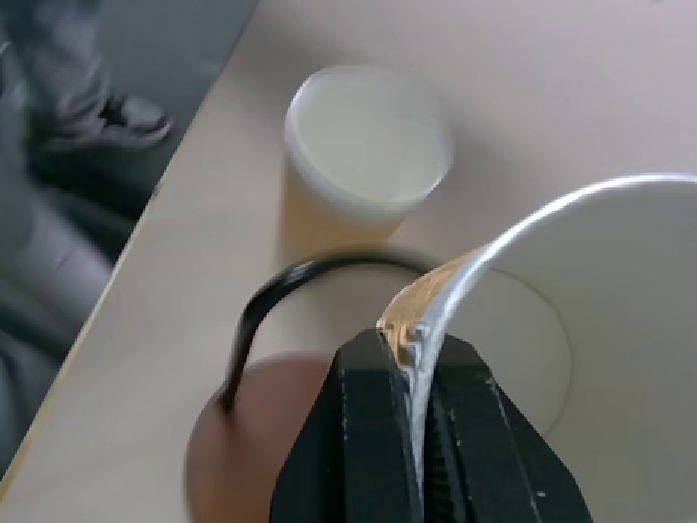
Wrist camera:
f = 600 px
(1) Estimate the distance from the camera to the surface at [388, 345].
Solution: 7.7 centimetres.
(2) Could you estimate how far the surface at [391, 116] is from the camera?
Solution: 28.3 centimetres.
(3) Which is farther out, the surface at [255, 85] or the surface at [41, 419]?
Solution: The surface at [255, 85].
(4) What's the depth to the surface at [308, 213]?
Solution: 26.7 centimetres.
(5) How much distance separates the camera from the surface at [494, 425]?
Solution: 6.5 centimetres.
